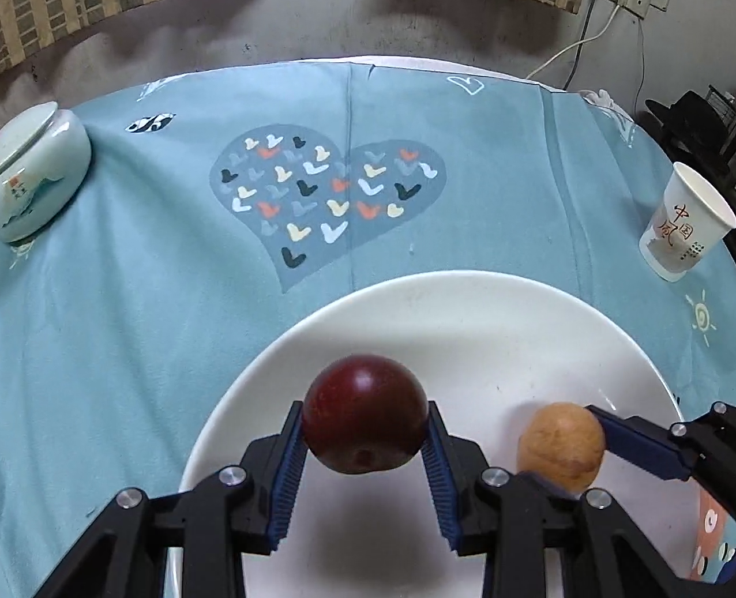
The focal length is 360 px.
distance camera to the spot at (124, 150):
23.7 cm.
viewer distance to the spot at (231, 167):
23.5 cm.
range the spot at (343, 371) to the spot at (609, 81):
116.7 cm.
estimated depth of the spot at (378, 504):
13.3 cm.
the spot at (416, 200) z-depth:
23.1 cm.
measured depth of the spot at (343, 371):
10.3 cm.
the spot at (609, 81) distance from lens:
71.7 cm.
